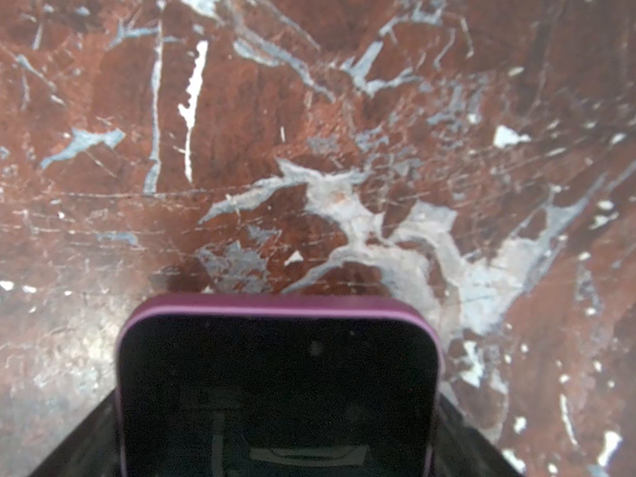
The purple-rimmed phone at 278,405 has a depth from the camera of 0.079 m.
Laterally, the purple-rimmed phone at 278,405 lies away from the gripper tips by 0.003 m to the right.
